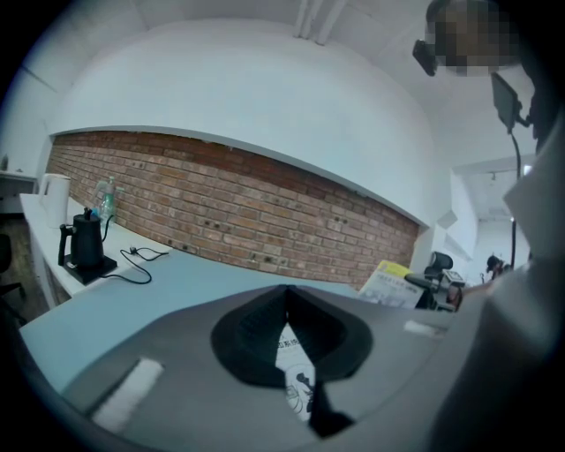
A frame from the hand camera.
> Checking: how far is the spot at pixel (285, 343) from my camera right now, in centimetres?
29 cm
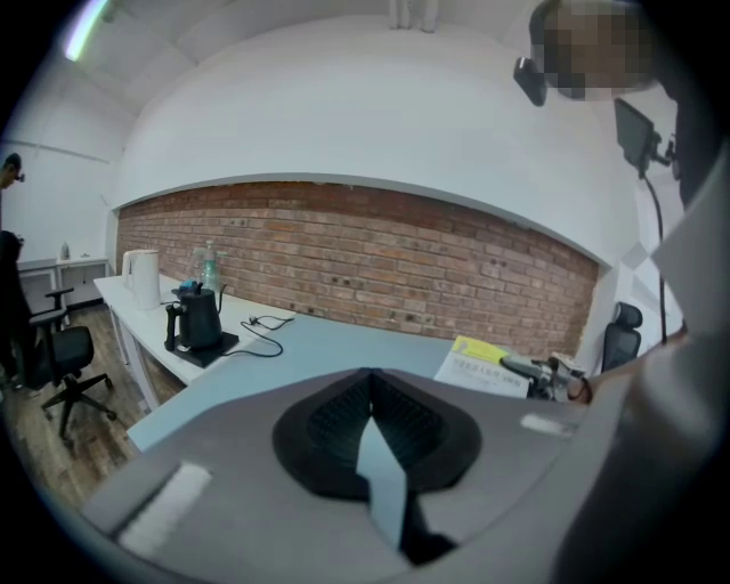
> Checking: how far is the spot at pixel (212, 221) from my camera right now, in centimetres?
82 cm
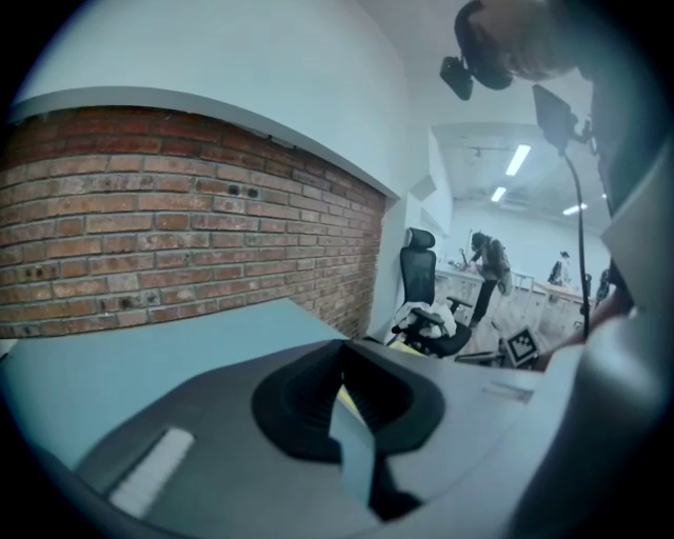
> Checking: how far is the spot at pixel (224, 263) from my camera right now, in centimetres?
49 cm
